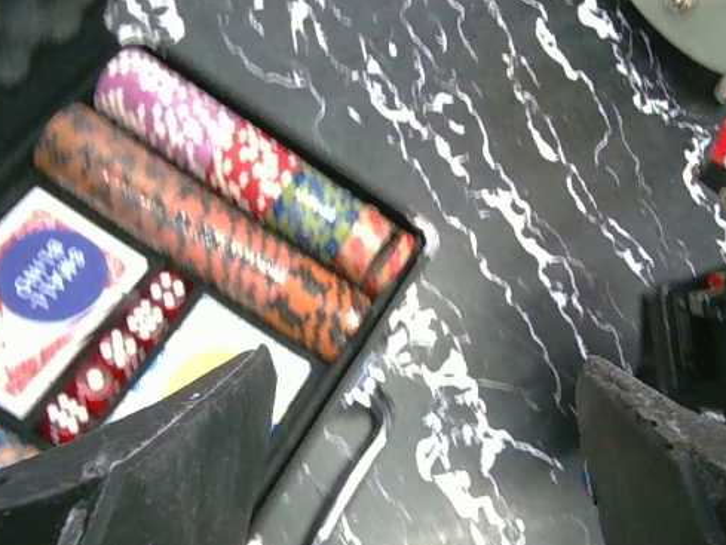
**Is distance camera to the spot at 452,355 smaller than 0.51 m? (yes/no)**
yes

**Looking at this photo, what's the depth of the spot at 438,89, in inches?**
approximately 17.1 in

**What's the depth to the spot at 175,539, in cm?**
approximately 9.7 cm

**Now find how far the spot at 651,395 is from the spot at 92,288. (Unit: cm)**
approximately 27.3 cm

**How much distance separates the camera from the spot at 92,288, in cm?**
approximately 31.6 cm

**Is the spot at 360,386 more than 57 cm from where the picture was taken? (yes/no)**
no

